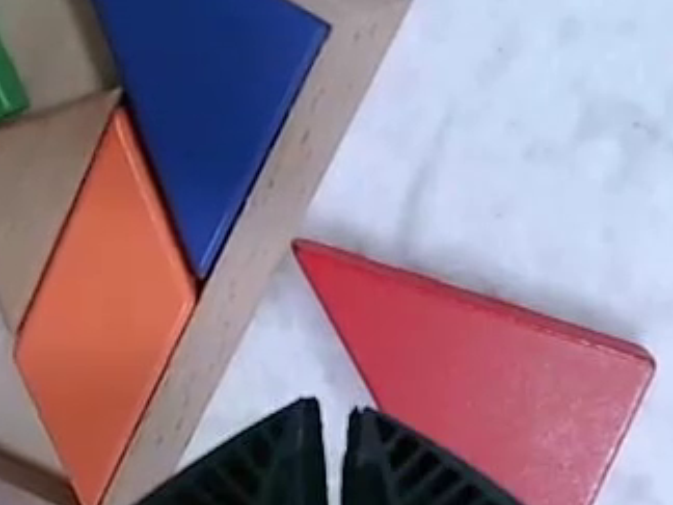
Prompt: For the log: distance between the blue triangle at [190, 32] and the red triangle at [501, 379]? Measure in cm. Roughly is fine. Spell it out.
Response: Eight centimetres

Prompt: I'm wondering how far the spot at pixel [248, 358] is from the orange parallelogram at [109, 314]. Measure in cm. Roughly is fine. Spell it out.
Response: Three centimetres

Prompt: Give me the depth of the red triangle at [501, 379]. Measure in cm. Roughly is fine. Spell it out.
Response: Seventeen centimetres

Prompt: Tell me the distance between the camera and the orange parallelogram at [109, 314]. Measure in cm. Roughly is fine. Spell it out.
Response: Seventeen centimetres

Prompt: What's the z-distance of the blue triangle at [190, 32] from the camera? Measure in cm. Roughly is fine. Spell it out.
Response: Sixteen centimetres

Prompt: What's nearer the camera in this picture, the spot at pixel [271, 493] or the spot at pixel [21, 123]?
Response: The spot at pixel [271, 493]

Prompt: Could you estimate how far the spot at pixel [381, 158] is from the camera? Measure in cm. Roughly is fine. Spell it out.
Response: Seventeen centimetres

